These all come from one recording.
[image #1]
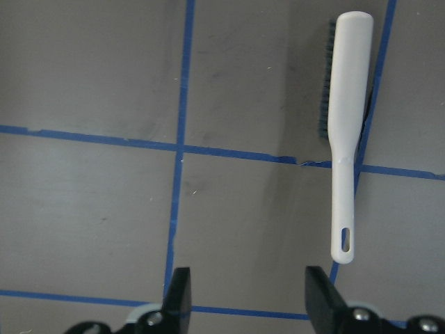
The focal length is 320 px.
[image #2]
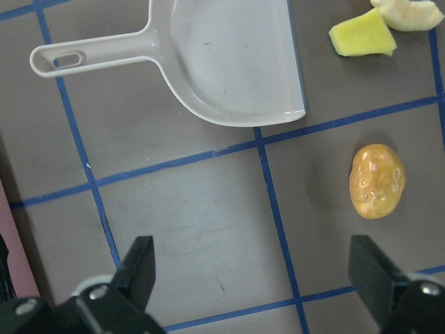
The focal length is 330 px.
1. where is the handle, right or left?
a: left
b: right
a
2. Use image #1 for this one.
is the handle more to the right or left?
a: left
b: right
b
